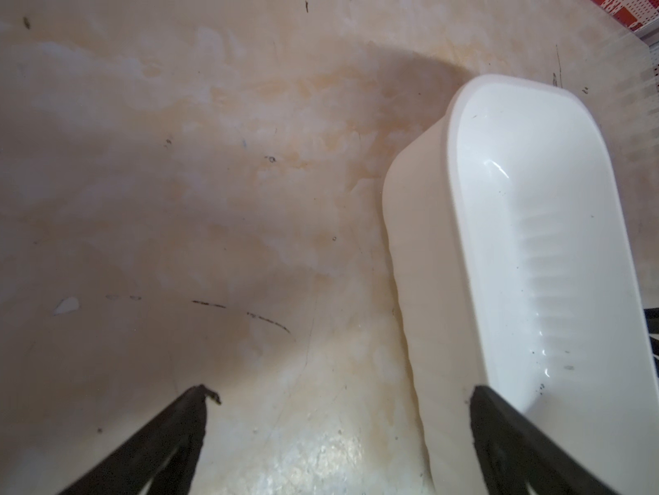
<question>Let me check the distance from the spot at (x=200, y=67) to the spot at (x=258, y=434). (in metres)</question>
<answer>The straight-line distance between the spot at (x=200, y=67) and the spot at (x=258, y=434) is 0.171 m.</answer>
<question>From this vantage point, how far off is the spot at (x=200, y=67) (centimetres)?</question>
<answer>The estimated depth of the spot at (x=200, y=67) from the camera is 14.2 cm.</answer>
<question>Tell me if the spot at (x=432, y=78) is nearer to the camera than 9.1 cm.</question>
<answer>Nope</answer>
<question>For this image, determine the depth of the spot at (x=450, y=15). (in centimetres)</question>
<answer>The z-distance from the camera to the spot at (x=450, y=15) is 24.0 cm.</answer>
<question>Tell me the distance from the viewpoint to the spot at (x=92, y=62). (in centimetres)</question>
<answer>The camera sees the spot at (x=92, y=62) at a depth of 12.4 cm.</answer>
